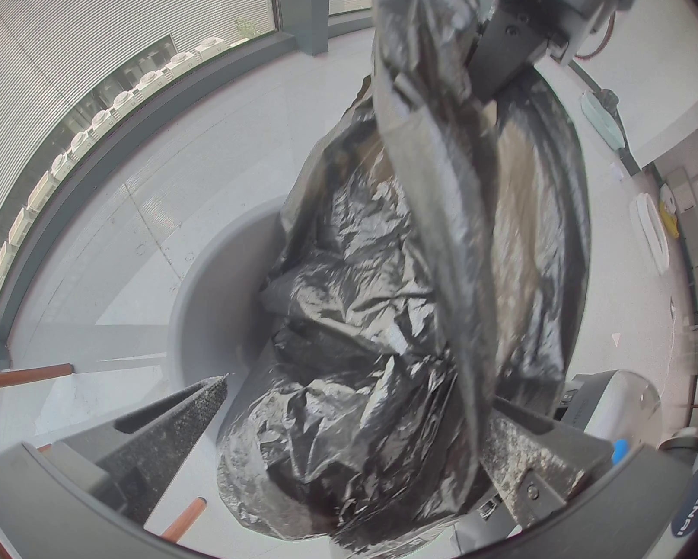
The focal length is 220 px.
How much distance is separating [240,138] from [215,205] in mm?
175

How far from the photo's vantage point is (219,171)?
390mm

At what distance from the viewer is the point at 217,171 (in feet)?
1.28

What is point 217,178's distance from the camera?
38.7 cm

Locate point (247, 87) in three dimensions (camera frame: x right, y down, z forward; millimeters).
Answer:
(-259, -512, 445)

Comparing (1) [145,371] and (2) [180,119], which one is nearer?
(1) [145,371]

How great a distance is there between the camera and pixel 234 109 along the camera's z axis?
1.396 feet

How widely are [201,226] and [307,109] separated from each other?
1.194ft

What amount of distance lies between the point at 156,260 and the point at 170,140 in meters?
0.32

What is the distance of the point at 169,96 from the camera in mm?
357

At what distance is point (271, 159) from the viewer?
40.9 centimetres

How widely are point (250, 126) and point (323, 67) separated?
311 mm

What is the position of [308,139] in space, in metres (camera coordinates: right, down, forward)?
(-0.082, -0.299, 0.428)

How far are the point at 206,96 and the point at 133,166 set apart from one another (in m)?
0.27

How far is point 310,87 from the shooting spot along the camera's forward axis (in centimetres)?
46.4

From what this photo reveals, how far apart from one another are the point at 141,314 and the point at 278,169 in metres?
0.39

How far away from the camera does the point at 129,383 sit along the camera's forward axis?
0.29 metres

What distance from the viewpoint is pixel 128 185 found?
0.35 metres

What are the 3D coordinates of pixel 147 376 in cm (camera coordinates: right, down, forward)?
(-36.2, 18.3, 29.7)
